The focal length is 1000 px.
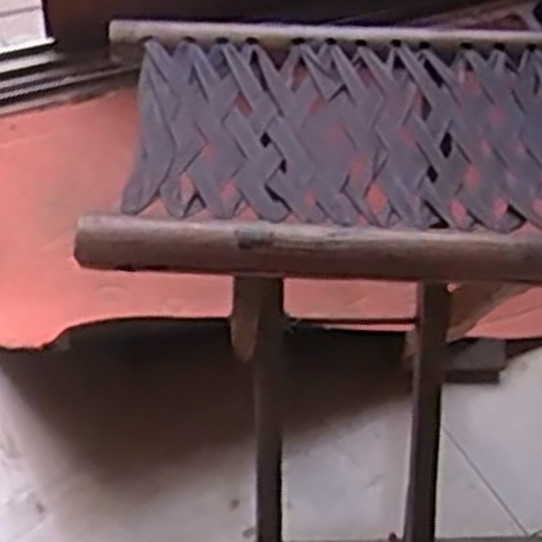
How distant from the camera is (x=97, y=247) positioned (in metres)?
0.49

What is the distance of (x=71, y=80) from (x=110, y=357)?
417mm

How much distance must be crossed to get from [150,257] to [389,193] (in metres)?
0.14

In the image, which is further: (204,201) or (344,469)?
(344,469)

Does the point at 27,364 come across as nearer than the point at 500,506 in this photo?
No

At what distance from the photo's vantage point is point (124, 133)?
1.09 m

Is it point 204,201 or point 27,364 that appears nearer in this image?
point 204,201

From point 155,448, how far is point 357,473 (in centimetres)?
16.5

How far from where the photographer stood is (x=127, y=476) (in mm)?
779

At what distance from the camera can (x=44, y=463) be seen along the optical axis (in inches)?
31.02

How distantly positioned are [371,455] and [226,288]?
213 millimetres

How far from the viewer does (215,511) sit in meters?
0.76

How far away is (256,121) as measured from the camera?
1.963 feet

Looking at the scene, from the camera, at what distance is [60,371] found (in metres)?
0.86

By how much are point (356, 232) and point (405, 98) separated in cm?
15.3

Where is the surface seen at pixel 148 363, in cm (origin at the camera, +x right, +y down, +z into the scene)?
(-10.5, 8.0, 85.9)

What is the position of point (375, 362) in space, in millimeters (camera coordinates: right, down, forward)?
(89, 78, 845)

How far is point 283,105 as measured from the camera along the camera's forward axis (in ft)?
1.99

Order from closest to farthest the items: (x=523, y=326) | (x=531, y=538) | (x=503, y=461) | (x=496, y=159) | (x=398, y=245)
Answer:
(x=398, y=245)
(x=496, y=159)
(x=531, y=538)
(x=503, y=461)
(x=523, y=326)

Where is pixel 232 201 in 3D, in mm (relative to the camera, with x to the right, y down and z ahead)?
(-20, -36, 528)

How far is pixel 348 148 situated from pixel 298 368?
0.33m

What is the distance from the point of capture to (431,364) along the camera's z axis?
0.70 meters

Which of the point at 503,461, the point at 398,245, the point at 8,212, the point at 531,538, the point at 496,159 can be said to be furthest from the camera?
the point at 8,212
